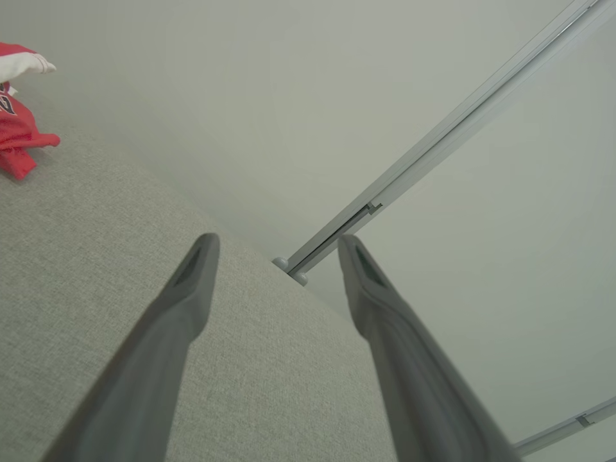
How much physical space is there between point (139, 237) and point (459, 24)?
2.135ft

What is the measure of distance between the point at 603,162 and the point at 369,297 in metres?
0.881

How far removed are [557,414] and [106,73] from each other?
1.638 m

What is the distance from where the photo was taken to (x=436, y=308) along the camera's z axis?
2.858 feet

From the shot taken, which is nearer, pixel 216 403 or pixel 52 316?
pixel 52 316

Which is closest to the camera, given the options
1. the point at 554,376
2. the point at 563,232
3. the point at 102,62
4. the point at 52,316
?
the point at 52,316

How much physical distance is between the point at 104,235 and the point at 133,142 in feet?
1.541

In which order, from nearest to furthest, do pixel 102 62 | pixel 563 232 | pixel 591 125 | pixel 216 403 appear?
pixel 216 403 < pixel 102 62 < pixel 591 125 < pixel 563 232

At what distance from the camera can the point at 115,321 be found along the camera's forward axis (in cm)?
22.4

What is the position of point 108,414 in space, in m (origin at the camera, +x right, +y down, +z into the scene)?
(-0.035, 0.032, 0.052)

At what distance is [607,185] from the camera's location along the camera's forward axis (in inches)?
27.78

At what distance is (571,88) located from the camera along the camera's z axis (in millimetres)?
617

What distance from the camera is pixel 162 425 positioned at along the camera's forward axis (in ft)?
0.203

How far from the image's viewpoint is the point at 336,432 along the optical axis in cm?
31.6

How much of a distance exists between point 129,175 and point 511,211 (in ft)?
2.554

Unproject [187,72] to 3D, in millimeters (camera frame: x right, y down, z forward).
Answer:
(-235, -311, 590)

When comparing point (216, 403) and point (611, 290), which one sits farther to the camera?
point (611, 290)

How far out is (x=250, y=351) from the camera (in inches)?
11.95

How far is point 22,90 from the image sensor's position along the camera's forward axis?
32.4cm

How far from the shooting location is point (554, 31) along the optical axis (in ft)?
1.895

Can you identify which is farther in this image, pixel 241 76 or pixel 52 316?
pixel 241 76

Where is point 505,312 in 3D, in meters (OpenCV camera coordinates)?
(0.536, 0.223, 0.877)

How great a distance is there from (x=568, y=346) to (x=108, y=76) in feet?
4.500
